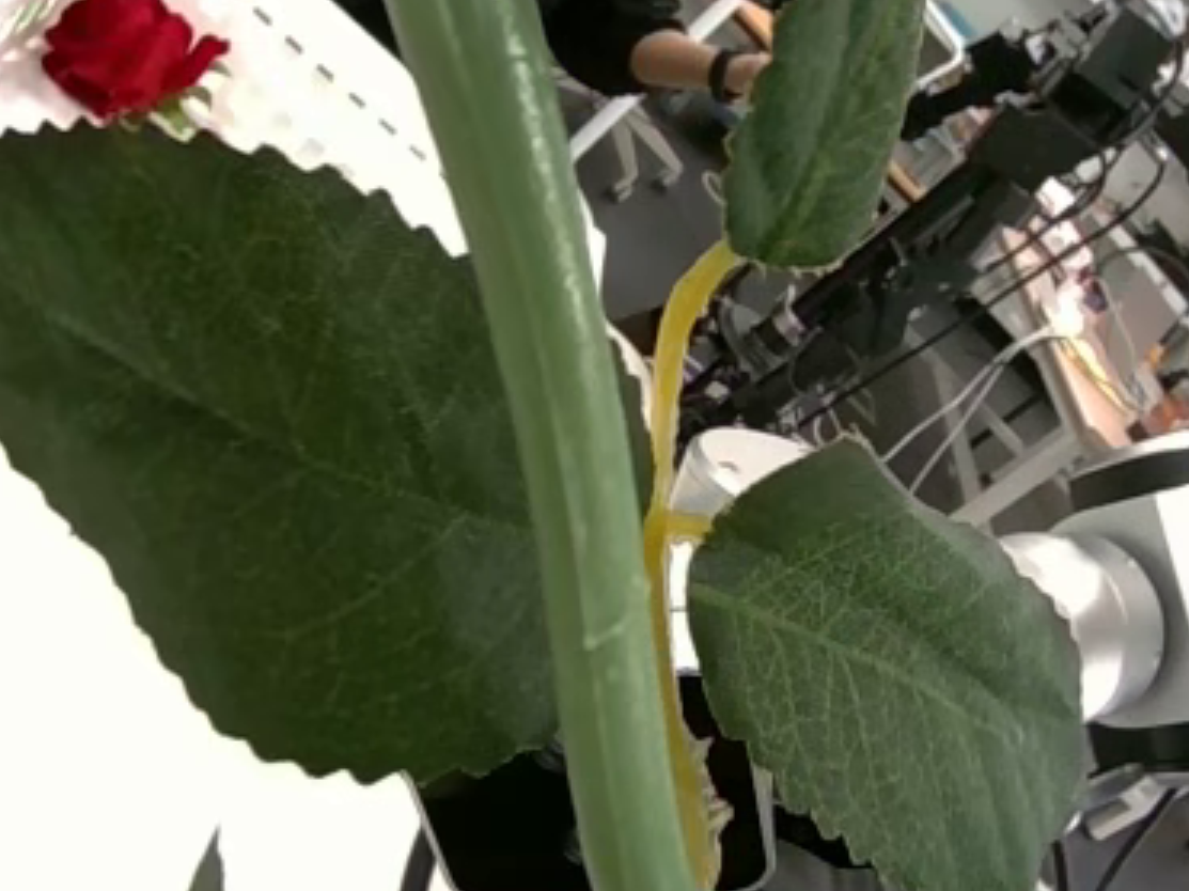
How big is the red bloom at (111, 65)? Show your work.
True size ≈ 7.2 cm
Endpoints: (78, 99), (166, 11)
Size in pixels = √((166 − 78)² + (99 − 11)²) = 124 px
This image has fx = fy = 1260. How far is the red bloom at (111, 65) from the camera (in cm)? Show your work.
Distance from the camera = focal length × true size ÷ size in pixels = 1260 × 7.2 ÷ 124 = 73.2 cm
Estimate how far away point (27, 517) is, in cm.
51.3
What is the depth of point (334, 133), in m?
0.821
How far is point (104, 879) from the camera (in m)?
0.444
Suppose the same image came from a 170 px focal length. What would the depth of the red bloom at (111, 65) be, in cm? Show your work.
Distance from the camera = focal length × true size ÷ size in pixels = 170 × 7.2 ÷ 124 = 9.9 cm
